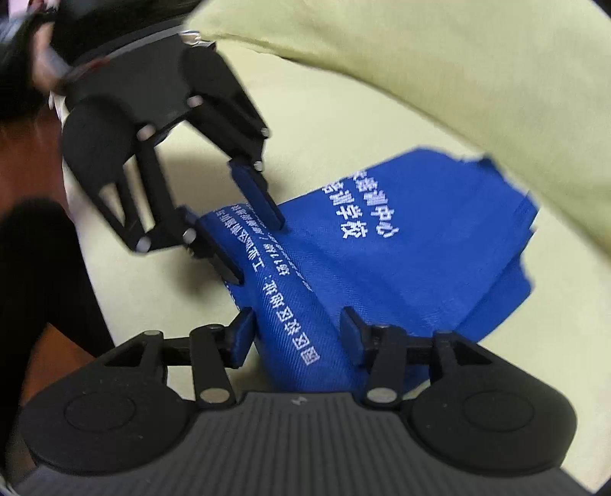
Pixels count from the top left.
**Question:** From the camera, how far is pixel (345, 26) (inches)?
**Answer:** 18.4 inches or so.

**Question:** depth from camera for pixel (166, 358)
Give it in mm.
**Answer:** About 81 millimeters.

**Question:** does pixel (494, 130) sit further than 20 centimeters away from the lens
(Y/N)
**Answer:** Y

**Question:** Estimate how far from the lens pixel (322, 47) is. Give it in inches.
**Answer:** Maybe 21.4 inches.

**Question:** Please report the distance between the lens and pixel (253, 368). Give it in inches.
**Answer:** It's roughly 6.2 inches from the lens.

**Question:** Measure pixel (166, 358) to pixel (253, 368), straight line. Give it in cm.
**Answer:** I'd say 8.6 centimeters.

